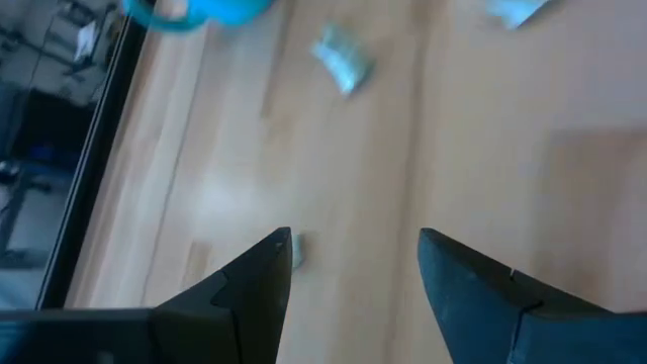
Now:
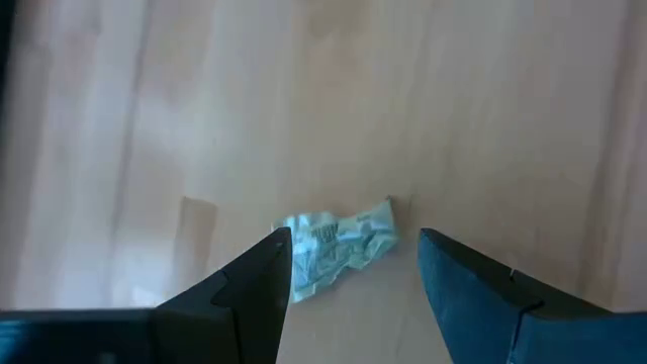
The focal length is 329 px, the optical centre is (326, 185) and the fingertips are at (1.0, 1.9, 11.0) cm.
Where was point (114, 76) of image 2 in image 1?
[163, 165]
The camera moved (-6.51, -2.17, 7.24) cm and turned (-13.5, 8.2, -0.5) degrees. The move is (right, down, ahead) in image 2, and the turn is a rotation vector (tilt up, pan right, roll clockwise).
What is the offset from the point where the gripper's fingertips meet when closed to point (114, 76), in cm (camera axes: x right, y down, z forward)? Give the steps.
Same point in image 1: (163, 165)
Lens distortion: small
With the camera's turn undone = (163, 165) rotated by (13.5, -8.2, 0.5) degrees = (90, 77)
Shift in x = 90 - 114 = -24 px
Pixels from centre = 90 - 326 = -236 px
Depth = (focal length * move right - pixels from centre * move ahead) / shift = (329 * (-6.51) - (-236) * 7.24) / (-24) = (-2141.79 - (-1708.64)) / (-24) = -433.15 / (-24) = 18.0 cm
Right of the camera ~ -11.8 cm
Down from the camera ~ -6.0 cm
From the fingertips = (right, down, depth) - fingertips = (-11.8, -6.0, 18.0) - (1.0, 1.9, 11.0) = (-12.8, -7.9, 7.0) cm
Would the fingertips close on that exact spot? no
